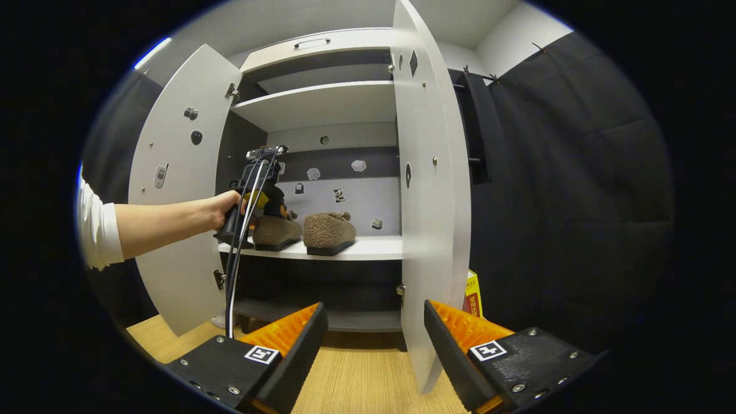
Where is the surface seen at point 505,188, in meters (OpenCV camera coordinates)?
(0.606, -0.096, 0.738)

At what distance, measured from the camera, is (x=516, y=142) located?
71.0cm

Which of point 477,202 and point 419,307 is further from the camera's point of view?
point 477,202

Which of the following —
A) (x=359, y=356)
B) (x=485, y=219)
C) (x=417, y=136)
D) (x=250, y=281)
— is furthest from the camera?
(x=485, y=219)

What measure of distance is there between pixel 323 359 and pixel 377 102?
2.779ft

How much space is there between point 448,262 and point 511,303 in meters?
0.943

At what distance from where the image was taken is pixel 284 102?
485 millimetres

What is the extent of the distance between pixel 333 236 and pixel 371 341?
400 mm

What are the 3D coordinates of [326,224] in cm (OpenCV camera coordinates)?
(-8.1, 3.8, 38.4)

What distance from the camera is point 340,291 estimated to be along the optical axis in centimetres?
61.5

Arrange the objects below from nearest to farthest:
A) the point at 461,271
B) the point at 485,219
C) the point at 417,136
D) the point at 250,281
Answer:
the point at 461,271
the point at 417,136
the point at 250,281
the point at 485,219

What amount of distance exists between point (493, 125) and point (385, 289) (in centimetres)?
95.1

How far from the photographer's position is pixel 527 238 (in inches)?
26.20

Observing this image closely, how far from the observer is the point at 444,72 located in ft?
0.437

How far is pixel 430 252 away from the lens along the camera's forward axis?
194 mm

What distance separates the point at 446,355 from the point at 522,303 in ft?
3.289

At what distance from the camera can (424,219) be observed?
216mm

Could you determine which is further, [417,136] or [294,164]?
[294,164]

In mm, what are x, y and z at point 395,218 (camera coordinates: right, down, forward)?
(97, 44, 698)

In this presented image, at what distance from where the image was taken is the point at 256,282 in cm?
59.1

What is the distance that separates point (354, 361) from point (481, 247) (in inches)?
27.11

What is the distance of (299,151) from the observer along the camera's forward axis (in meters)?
0.710

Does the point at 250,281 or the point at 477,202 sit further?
the point at 477,202
